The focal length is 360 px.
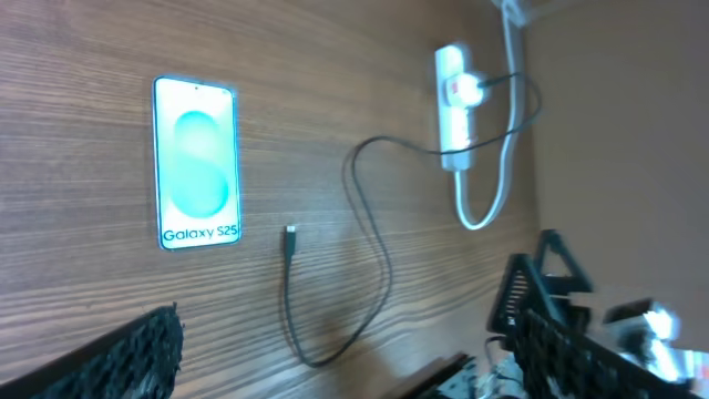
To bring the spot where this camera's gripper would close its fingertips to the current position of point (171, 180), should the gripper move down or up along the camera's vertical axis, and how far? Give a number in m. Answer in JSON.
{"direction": "up", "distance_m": 0.051}

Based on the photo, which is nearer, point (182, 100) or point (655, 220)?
point (182, 100)

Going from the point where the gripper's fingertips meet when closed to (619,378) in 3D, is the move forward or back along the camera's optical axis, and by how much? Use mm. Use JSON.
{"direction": "back", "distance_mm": 32}

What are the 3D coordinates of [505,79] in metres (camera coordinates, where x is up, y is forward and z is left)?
(0.270, 0.795, -0.334)

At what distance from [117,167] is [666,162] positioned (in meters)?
0.890

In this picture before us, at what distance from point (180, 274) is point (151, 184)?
3.11 inches

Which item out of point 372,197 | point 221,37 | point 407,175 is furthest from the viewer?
point 407,175

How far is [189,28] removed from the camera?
323mm

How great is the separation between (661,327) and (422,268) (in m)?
0.286

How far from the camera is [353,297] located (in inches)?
17.42

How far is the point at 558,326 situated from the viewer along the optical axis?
0.272 ft

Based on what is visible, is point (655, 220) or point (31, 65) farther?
point (655, 220)

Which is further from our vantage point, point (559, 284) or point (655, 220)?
point (655, 220)

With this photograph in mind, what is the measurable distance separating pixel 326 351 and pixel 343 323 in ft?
0.126

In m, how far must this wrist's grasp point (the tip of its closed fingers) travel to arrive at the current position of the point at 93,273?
0.257

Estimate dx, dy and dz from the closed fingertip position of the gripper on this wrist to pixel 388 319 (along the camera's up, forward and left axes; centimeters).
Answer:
(-12.7, 38.9, -4.5)

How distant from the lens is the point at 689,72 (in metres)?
0.665

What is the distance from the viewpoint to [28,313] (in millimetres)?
239

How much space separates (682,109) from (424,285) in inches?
23.90

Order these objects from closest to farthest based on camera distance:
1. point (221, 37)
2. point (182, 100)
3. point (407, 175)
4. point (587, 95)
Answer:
1. point (182, 100)
2. point (221, 37)
3. point (407, 175)
4. point (587, 95)

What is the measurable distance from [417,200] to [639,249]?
1.737 feet

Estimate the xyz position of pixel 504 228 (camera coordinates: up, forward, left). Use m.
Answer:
(-0.058, 0.745, -0.310)

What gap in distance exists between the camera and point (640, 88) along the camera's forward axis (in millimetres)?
715

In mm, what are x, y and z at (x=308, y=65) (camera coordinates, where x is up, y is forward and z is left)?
(156, 414, 54)

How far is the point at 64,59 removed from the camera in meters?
0.259

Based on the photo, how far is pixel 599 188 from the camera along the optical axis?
30.28 inches

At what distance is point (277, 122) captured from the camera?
381mm
